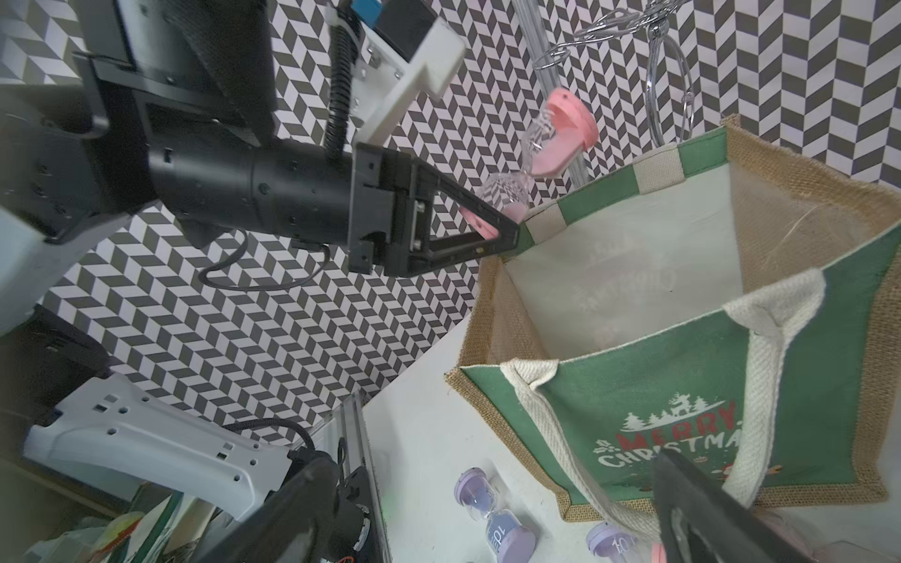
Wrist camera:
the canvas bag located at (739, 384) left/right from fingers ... right 152 mm
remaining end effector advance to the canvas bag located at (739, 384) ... 78 mm
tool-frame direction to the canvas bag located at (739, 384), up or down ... down
